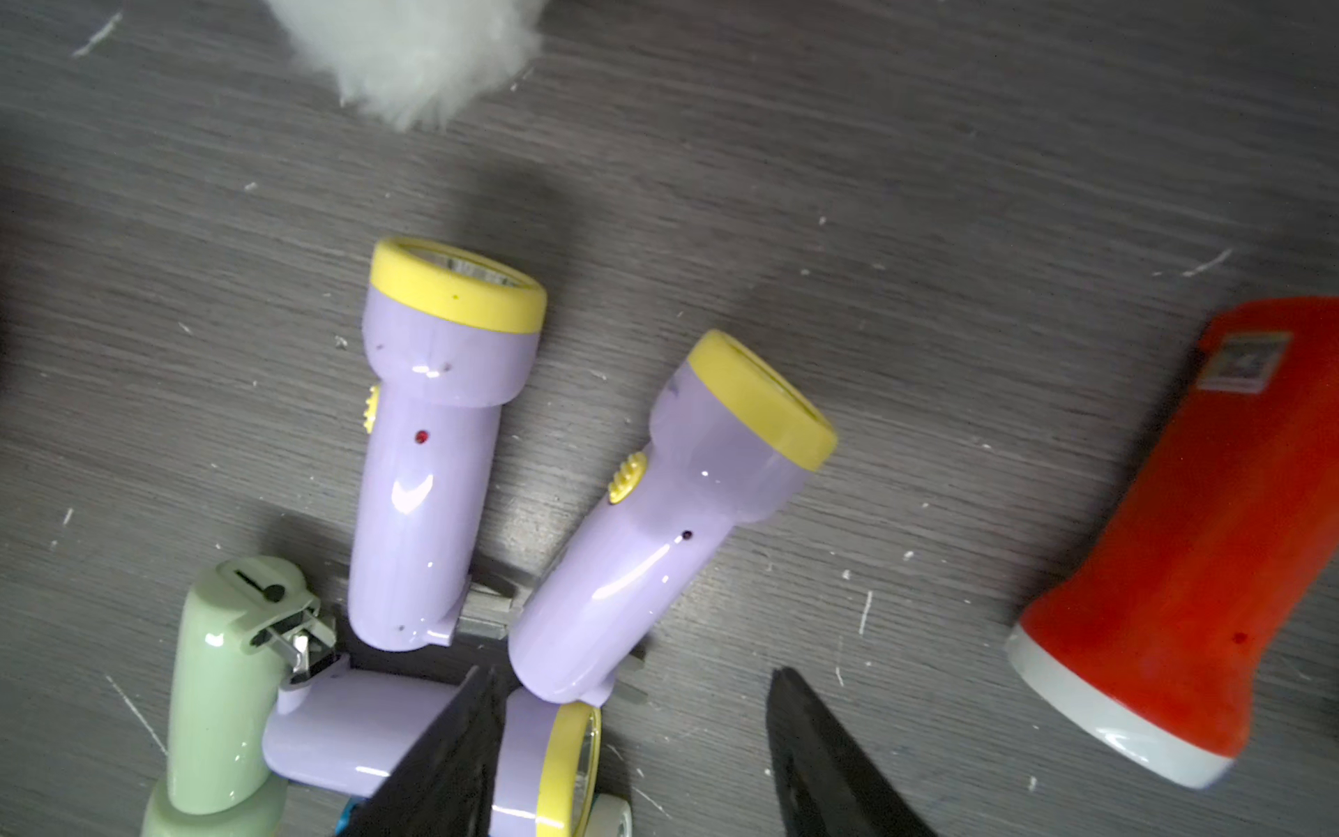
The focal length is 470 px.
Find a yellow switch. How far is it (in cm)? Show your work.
Location: (630, 475)
Endpoints: (611, 502), (643, 452)
Size in the image = √((643 - 611)² + (502 - 452)²) = 59 px
Physical size ≈ 1.6 cm
Distance from the camera = focal length × physical size / size in the image = 470 × 1.6 / 59 = 12.7 cm
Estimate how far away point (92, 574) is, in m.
0.21
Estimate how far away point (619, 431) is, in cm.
16.2
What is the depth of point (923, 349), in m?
0.14
